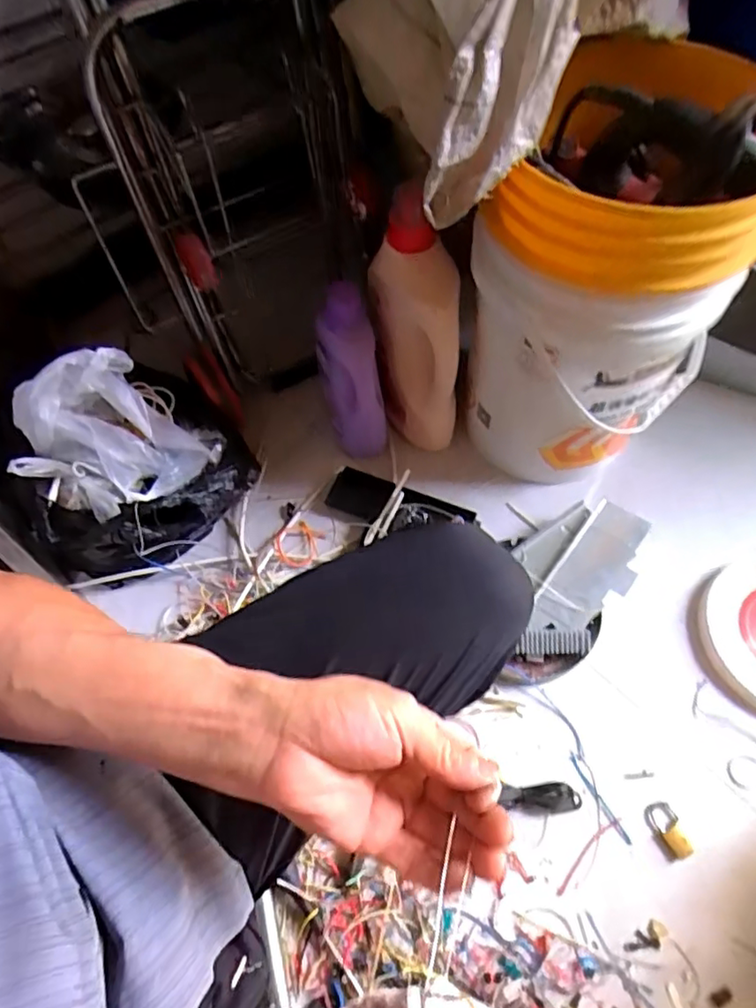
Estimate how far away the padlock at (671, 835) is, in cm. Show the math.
Edge pixels: (652, 803), (682, 860)
Real size ≈ 7.5 cm
Size in the image = √((682 − 652)² + (860 − 803)²) = 64 px
Focal length ≈ 600 px
Distance = focal length × real size / size in the image = 600 × 7.5 / 64 = 70.3 cm
